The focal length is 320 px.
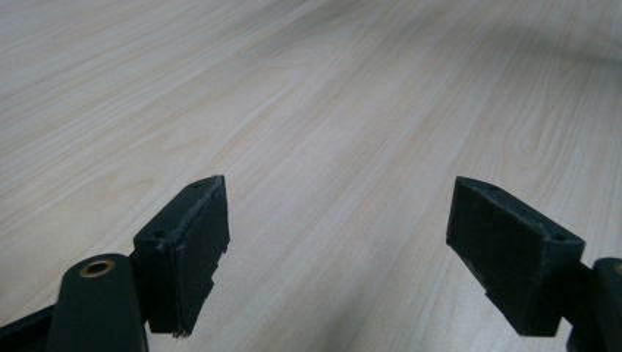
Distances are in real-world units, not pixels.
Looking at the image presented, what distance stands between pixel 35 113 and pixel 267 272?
7.46 inches

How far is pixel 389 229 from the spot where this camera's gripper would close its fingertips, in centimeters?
6.1

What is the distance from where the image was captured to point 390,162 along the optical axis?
0.189 meters

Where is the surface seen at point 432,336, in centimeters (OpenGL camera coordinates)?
(5.1, -6.7, -13.3)

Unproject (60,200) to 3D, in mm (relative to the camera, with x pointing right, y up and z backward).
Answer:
(-133, -13, -167)

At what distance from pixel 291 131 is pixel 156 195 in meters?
0.087

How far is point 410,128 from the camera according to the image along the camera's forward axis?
20.7cm

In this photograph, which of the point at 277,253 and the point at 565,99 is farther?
the point at 565,99

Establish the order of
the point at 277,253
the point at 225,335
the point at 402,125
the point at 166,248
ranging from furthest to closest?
the point at 402,125 → the point at 277,253 → the point at 225,335 → the point at 166,248

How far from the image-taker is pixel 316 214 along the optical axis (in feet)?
0.546

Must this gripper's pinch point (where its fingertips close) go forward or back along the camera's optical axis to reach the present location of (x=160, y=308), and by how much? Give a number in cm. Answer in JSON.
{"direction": "back", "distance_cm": 4.4}

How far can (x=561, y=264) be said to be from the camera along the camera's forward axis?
60mm

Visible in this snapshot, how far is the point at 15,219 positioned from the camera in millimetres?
160

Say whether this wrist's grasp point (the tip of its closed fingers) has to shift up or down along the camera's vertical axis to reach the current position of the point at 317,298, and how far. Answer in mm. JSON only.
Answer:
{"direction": "down", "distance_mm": 47}

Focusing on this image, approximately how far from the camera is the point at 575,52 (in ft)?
0.879

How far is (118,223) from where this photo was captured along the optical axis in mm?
160

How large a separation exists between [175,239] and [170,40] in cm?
24.8

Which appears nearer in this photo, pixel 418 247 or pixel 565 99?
pixel 418 247

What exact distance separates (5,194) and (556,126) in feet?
1.092

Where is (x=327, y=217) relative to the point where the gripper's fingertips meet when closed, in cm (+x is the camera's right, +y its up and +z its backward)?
(-0.1, -1.4, -5.2)

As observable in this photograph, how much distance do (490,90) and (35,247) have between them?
0.962ft

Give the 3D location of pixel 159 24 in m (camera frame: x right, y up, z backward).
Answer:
(-0.133, 0.134, -0.277)

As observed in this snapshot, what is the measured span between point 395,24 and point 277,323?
0.884ft

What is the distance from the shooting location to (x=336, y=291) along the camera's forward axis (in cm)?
14.3

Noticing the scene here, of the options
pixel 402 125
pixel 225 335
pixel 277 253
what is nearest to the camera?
pixel 225 335

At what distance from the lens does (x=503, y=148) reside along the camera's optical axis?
0.198 metres

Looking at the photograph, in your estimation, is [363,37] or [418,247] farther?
[363,37]
